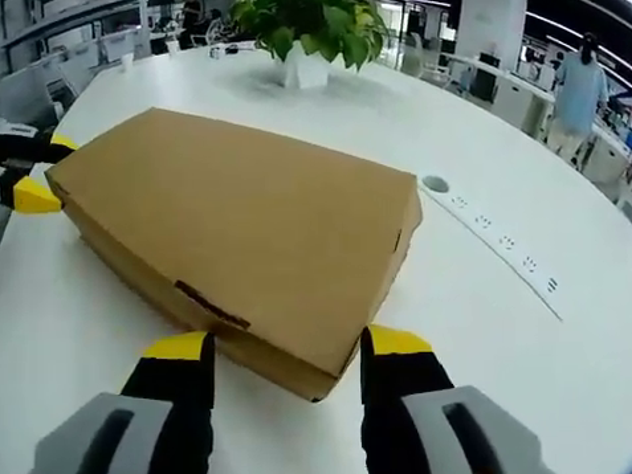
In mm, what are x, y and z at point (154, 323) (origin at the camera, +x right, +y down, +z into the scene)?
(-124, 72, 186)

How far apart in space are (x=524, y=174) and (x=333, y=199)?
0.487 metres

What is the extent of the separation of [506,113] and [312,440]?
10.227 feet

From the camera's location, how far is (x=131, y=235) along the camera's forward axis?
128 millimetres

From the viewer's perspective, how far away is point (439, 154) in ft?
1.395

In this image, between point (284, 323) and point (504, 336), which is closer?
point (284, 323)

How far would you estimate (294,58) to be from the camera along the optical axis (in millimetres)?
546

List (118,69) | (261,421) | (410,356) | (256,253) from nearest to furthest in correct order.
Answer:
1. (410,356)
2. (256,253)
3. (261,421)
4. (118,69)

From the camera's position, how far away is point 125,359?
159mm

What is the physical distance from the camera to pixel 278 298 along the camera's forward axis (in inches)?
4.41

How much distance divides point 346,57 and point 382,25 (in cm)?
12.3

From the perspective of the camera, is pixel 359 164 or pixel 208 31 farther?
pixel 208 31

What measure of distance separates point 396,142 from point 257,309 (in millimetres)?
411

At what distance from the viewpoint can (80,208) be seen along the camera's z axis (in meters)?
0.140

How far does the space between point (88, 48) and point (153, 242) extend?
8.201 feet

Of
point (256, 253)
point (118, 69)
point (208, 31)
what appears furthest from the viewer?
point (208, 31)

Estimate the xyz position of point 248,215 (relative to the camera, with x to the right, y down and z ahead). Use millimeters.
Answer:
(-36, -11, 144)

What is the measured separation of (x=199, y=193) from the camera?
6.06 inches

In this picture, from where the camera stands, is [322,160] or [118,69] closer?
[322,160]

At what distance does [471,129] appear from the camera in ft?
1.777

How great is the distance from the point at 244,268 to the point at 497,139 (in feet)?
2.163

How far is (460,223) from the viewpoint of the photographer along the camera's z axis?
30.3 centimetres

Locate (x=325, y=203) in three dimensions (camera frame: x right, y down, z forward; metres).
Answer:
(0.005, -0.019, 0.154)
